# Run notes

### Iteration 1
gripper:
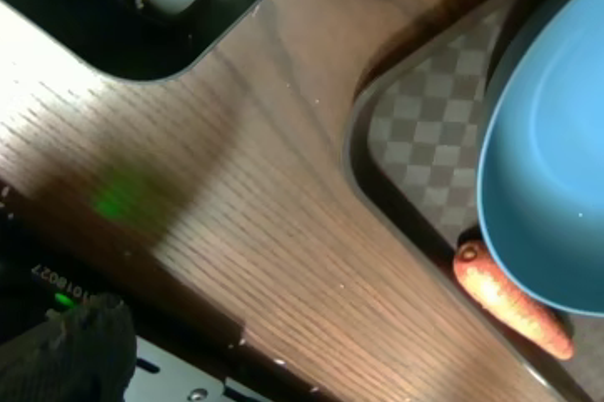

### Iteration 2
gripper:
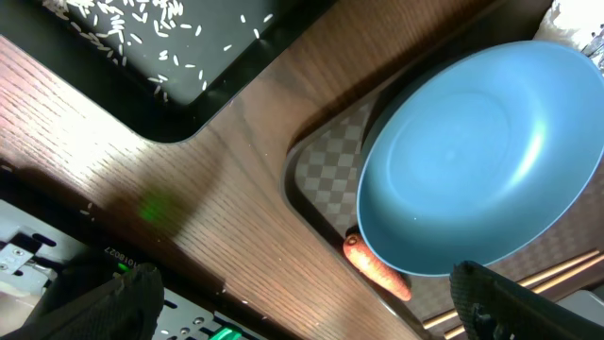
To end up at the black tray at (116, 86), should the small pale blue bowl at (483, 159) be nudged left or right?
Left.
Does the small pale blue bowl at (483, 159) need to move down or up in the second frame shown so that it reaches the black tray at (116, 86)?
Up.
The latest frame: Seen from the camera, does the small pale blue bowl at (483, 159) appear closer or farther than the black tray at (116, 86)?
Farther.
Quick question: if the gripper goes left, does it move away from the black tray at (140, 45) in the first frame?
No.
